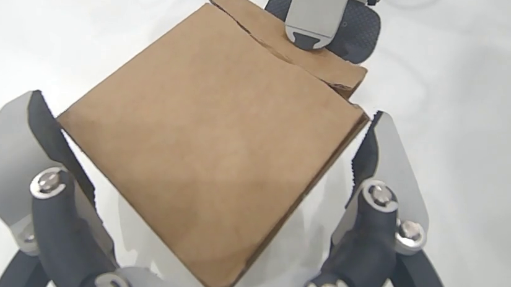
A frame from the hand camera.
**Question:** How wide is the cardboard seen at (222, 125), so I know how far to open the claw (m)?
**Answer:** 0.094 m

